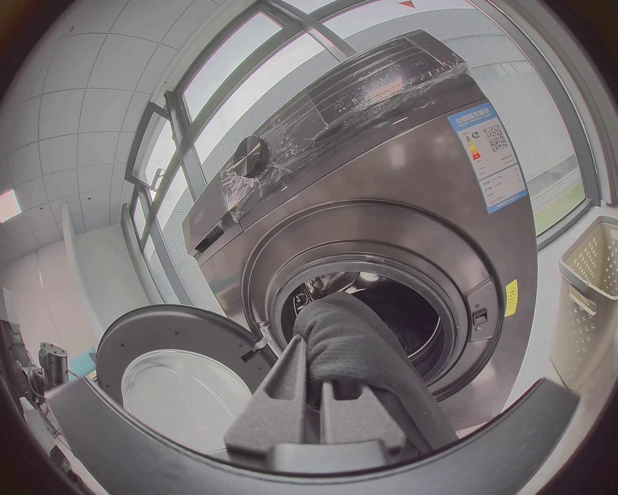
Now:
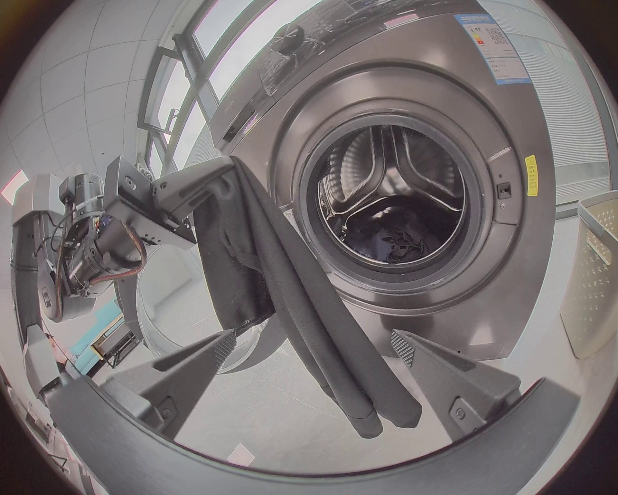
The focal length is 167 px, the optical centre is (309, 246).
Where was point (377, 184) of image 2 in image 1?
[354, 277]
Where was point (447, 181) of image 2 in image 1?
hidden
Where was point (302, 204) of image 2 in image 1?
[277, 323]
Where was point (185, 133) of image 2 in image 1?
[169, 193]
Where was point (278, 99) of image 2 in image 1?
[245, 228]
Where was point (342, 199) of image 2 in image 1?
[321, 287]
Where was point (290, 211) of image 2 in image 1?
[266, 327]
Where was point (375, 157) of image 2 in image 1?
hidden
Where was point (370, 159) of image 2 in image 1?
hidden
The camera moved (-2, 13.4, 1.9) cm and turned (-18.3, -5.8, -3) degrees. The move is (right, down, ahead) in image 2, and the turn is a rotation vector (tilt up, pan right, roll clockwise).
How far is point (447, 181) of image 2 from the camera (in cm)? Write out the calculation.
In image 1: hidden, so can't triangulate
Estimated depth ≈ 37.7 cm
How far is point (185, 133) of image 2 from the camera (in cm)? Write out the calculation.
In image 1: (169, 193)
Lens distortion: too large to triangulate
Estimated depth ≈ 147.1 cm
